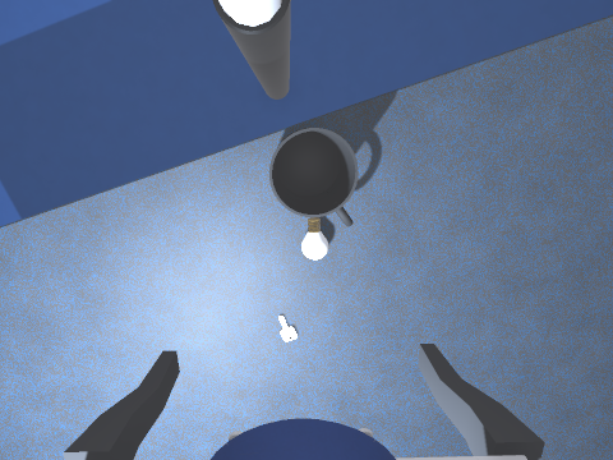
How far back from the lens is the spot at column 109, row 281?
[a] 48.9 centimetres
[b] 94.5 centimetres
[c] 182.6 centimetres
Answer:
[a] 48.9 centimetres
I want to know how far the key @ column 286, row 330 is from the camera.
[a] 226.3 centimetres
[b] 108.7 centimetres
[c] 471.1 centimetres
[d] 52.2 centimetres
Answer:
[d] 52.2 centimetres
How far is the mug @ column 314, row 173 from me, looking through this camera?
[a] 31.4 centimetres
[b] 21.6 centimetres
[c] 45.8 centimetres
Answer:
[c] 45.8 centimetres
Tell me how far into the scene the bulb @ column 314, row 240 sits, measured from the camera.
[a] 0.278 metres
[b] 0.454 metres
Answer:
[b] 0.454 metres
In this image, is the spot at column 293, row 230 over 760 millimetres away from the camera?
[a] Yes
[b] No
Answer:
[b] No
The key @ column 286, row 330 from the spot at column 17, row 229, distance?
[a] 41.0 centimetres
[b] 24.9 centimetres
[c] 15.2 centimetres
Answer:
[a] 41.0 centimetres
